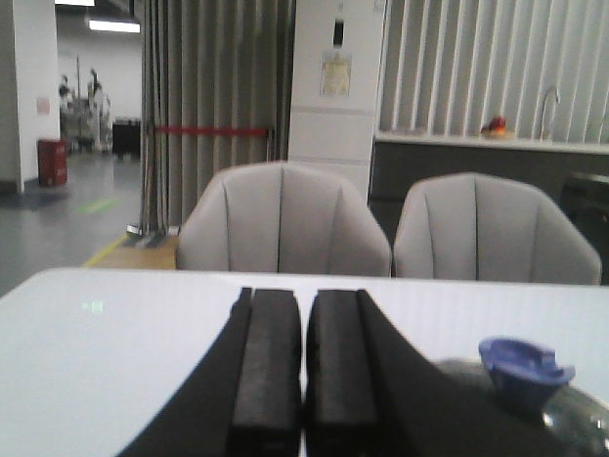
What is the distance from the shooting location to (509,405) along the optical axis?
33.0 centimetres

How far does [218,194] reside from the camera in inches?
43.91

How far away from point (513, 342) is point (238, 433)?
333 mm

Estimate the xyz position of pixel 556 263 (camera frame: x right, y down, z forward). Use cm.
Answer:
(59.1, 8.2, 113.7)

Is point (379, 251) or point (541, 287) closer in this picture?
point (541, 287)

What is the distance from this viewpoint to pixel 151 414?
18.95 inches

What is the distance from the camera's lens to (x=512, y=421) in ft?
0.246

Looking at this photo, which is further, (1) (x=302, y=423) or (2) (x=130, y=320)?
(2) (x=130, y=320)

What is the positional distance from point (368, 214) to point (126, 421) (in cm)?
77.2

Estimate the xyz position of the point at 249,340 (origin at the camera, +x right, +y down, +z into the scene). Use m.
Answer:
(-0.011, 0.022, 0.095)

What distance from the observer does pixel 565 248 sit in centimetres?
112.7

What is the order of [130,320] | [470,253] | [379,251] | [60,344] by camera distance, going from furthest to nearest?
[470,253] → [379,251] → [130,320] → [60,344]

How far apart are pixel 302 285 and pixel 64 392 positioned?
418mm

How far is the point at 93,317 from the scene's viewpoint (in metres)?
0.665

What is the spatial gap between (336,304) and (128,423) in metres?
0.432

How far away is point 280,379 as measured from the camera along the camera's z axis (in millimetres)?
85

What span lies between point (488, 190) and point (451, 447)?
1.248 metres

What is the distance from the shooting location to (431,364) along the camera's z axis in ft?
0.282

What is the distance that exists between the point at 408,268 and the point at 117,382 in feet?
2.358

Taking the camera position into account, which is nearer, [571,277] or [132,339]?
[132,339]

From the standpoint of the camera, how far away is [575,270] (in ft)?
3.646

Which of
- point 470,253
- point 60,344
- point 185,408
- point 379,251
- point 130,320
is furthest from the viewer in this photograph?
point 470,253

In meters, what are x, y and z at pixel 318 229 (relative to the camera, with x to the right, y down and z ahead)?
(0.033, 0.002, 1.155)
